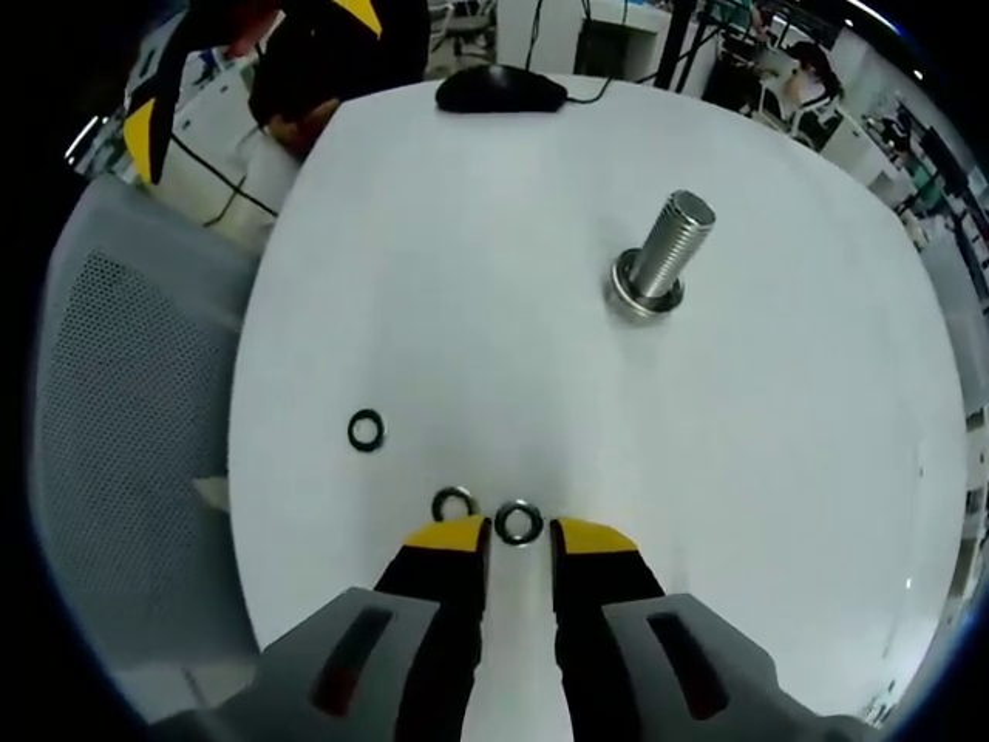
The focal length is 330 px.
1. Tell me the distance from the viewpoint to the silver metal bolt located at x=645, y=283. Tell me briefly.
Close to 0.126 meters.
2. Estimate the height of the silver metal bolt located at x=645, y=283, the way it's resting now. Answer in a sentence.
I'd say 0.067 meters.
